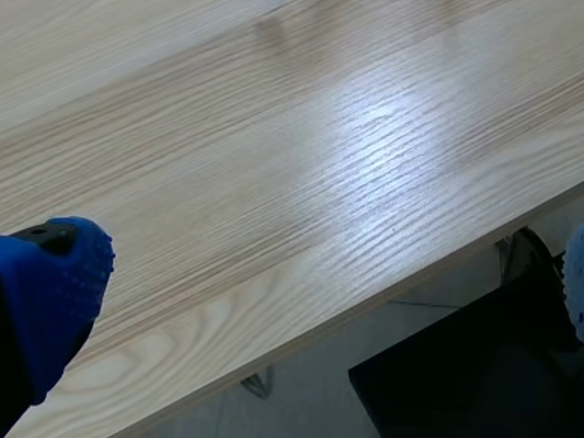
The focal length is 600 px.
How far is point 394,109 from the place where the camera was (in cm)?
32.6

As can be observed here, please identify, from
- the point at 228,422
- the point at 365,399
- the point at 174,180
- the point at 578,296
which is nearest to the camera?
the point at 578,296

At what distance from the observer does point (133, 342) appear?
0.276m

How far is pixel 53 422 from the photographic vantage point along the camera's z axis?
26.1 cm

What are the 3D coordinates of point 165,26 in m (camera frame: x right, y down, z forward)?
(-0.082, -0.125, 0.385)

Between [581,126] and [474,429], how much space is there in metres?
0.256

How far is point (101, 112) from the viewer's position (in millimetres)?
353

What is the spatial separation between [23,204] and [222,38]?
0.155m

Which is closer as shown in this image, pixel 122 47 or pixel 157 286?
pixel 157 286

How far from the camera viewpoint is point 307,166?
0.314 meters

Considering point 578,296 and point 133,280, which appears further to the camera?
point 133,280

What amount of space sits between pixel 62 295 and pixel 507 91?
0.934 ft

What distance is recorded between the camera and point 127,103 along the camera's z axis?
354 millimetres

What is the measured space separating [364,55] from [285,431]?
75.6 centimetres

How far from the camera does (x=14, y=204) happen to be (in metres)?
0.327

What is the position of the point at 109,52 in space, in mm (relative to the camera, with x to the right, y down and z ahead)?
(-117, -107, 379)

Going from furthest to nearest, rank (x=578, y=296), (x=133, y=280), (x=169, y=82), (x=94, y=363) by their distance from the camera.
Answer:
(x=169, y=82) > (x=133, y=280) > (x=94, y=363) > (x=578, y=296)

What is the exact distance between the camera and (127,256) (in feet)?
0.985

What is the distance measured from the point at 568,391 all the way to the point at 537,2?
284 millimetres

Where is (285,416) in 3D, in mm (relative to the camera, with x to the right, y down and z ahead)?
(-10, 323, 971)

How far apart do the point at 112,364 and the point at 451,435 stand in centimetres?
29.3

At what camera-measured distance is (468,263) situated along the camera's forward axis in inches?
41.73

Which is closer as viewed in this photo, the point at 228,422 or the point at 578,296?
the point at 578,296
